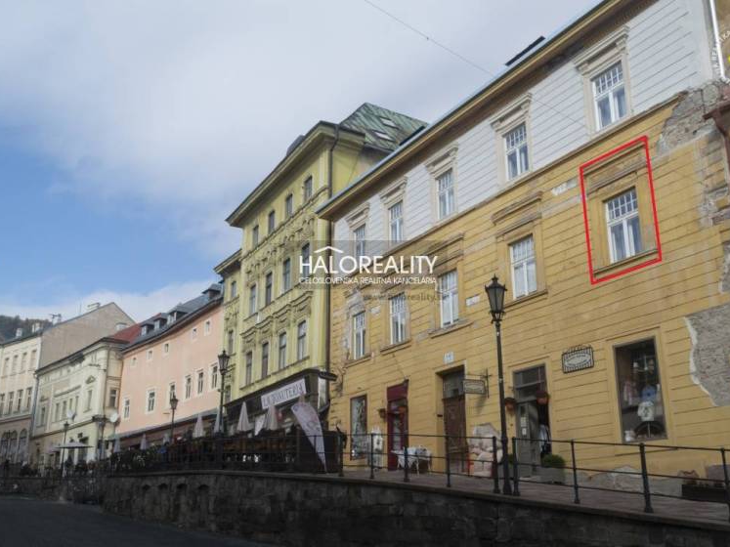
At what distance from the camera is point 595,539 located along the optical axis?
36.5 ft

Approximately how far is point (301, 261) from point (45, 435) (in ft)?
135

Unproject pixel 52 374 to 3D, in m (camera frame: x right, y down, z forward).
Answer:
(-25.71, 8.32, 65.14)

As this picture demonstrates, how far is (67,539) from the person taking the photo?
17895mm

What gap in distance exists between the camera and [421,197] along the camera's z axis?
24468 millimetres

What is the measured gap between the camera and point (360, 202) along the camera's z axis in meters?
28.1

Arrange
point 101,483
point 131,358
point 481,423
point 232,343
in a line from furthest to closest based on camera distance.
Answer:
point 131,358
point 232,343
point 101,483
point 481,423

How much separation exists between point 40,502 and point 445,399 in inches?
842

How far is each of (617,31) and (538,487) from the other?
10419mm

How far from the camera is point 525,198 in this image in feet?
65.6

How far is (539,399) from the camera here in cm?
1829

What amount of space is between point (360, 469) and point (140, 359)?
3340 cm

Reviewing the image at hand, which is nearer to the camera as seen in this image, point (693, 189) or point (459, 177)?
point (693, 189)

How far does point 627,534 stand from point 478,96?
46.1ft

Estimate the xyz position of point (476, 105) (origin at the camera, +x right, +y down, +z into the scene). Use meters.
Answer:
(3.11, -4.70, 22.08)

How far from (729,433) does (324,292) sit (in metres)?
17.3

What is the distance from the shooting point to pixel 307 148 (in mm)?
32033

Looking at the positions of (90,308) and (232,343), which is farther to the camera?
(90,308)

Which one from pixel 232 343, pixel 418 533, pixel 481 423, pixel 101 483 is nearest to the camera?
pixel 418 533

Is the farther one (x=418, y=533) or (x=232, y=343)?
(x=232, y=343)

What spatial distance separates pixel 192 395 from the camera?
145ft

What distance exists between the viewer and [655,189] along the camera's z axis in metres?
16.6

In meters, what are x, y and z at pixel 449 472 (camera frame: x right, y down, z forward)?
(1.49, 3.53, 14.05)
